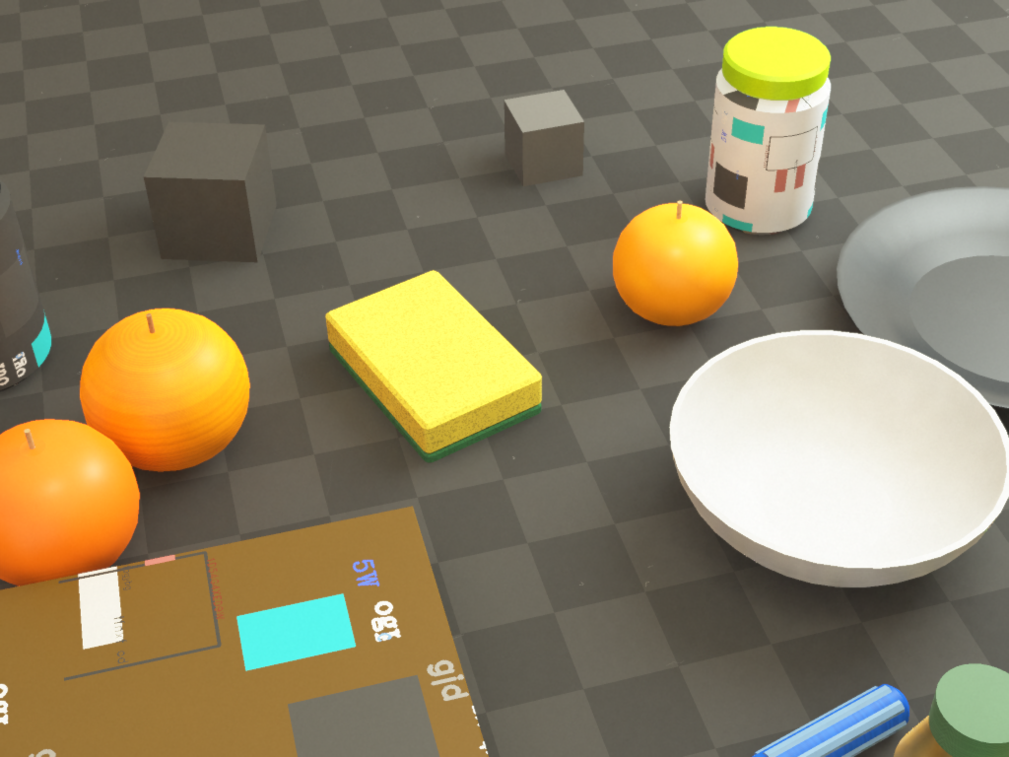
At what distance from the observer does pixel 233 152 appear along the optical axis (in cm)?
83.6

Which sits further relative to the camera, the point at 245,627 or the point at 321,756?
the point at 245,627

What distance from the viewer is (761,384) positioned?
730 millimetres

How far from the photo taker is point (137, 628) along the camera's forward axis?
2.010 ft

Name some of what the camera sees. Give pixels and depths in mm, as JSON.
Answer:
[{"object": "sponge", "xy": [434, 365], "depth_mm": 744}, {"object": "jar", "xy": [768, 130], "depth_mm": 812}]

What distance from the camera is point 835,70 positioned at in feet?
3.298

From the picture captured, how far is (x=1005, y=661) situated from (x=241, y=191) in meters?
0.468

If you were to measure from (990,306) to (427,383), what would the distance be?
1.045 feet

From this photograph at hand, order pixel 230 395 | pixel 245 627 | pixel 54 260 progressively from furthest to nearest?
pixel 54 260
pixel 230 395
pixel 245 627

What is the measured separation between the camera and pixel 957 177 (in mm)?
907

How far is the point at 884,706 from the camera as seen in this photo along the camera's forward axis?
23.48 inches

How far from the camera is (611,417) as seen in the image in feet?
2.467

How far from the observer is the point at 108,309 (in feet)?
2.700

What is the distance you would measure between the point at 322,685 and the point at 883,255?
41.9 centimetres

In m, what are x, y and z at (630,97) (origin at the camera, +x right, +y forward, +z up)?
(0.084, 0.983, 0.189)

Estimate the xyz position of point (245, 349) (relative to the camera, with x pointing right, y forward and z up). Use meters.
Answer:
(-0.140, 0.796, 0.016)

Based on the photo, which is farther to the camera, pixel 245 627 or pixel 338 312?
pixel 338 312

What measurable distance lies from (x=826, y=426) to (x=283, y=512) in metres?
0.271
